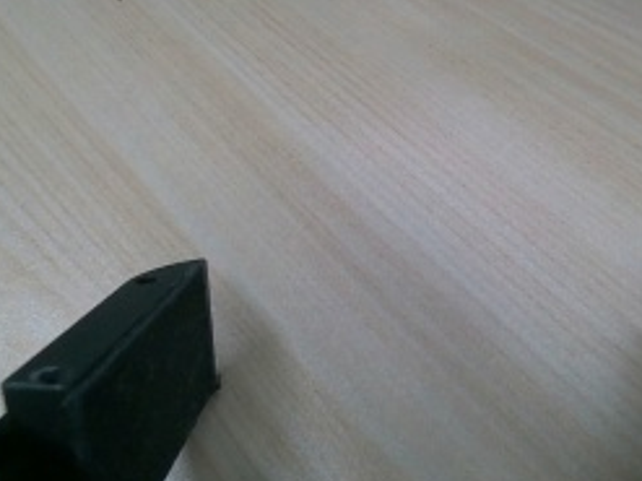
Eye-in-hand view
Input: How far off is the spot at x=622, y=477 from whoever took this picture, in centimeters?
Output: Maybe 8.6 centimeters.
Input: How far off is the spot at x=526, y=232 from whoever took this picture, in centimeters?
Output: Maybe 11.0 centimeters.
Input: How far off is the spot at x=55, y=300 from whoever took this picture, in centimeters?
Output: Maybe 11.4 centimeters.
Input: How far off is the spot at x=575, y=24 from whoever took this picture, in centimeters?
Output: Maybe 13.8 centimeters.
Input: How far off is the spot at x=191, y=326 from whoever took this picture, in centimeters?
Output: Maybe 8.0 centimeters.
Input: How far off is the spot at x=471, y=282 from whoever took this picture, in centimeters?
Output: Maybe 10.6 centimeters.
